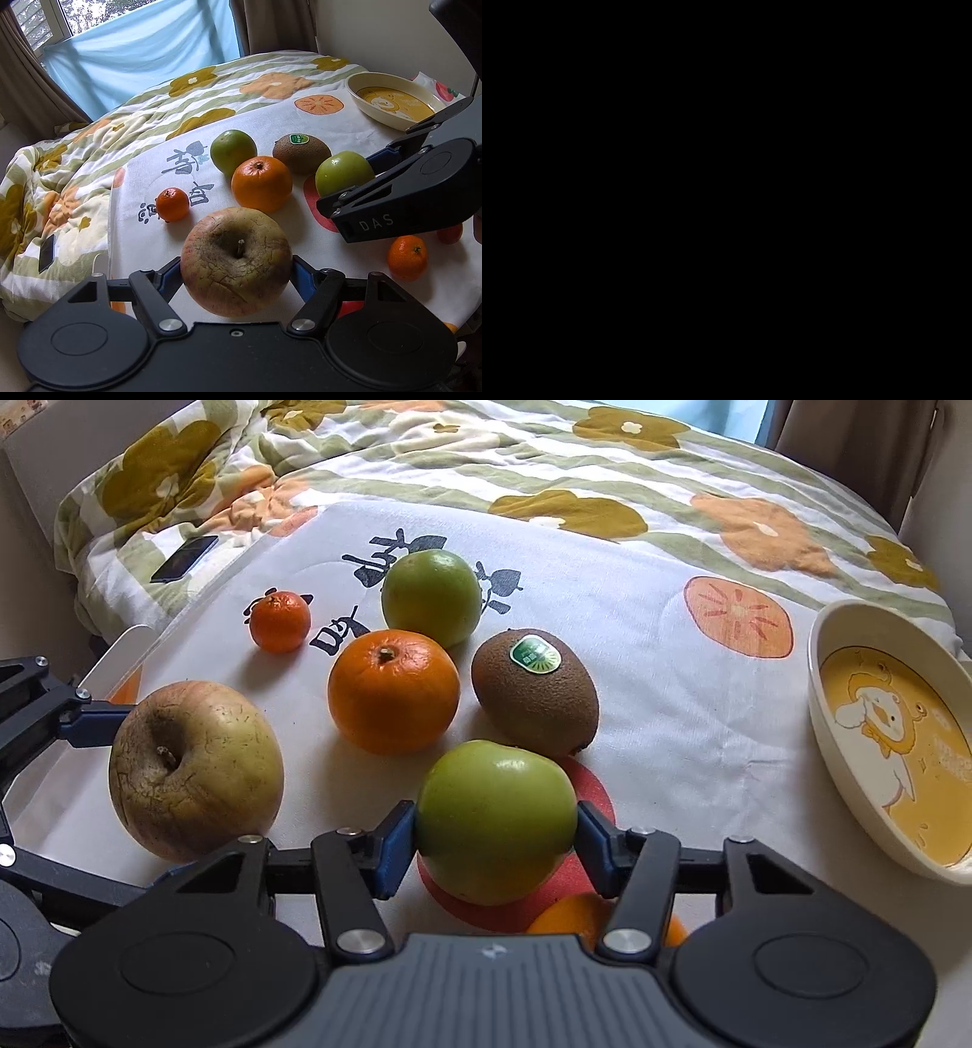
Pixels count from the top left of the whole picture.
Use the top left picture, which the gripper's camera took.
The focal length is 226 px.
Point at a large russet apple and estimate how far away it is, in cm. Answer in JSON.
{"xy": [237, 261], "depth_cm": 11.8}
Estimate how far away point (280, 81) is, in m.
0.817
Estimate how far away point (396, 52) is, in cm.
66.7
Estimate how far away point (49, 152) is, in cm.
88.8
